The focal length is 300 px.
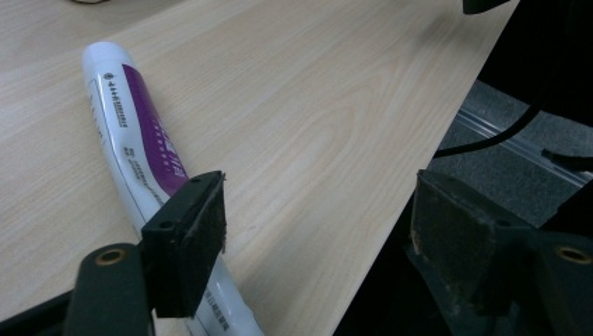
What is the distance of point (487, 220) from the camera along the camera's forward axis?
0.068 meters

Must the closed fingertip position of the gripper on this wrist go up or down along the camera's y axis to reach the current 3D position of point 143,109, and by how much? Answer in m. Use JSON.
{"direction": "up", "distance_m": 0.037}

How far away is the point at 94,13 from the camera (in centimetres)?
22.7

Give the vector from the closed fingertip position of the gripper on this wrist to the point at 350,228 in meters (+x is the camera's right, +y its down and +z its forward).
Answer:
(0.019, 0.024, 0.046)

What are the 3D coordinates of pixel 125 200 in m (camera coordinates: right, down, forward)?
(-0.069, 0.013, 0.121)

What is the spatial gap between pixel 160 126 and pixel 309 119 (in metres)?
0.090

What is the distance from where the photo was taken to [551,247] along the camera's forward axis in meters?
0.061

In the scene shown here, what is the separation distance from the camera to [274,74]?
0.715ft

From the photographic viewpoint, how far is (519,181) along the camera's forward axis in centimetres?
91.0

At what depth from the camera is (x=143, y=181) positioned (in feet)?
0.410

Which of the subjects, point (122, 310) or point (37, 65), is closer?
point (122, 310)

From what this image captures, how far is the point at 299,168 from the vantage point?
0.577ft

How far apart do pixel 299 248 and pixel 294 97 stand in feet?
0.347

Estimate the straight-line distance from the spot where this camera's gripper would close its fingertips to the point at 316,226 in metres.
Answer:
0.049

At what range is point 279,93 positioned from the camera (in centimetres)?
20.8

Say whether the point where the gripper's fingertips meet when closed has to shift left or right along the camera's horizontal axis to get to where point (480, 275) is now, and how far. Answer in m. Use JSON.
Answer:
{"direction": "right", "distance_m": 0.032}

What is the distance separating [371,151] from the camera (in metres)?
0.191

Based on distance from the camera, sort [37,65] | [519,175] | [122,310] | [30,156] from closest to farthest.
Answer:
[122,310] < [30,156] < [37,65] < [519,175]

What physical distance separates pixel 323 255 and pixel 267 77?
0.427 ft

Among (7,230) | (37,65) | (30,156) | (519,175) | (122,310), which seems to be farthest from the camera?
(519,175)

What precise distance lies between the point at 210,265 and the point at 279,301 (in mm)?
62

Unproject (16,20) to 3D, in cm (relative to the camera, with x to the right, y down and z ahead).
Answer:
(-19.5, -10.3, 21.1)

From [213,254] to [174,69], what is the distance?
162 mm

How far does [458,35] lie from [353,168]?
0.205m

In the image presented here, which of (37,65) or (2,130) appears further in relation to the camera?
(37,65)

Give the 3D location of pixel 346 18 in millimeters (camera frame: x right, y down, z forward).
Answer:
(45, -135, 274)

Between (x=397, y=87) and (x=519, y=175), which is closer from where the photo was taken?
(x=397, y=87)
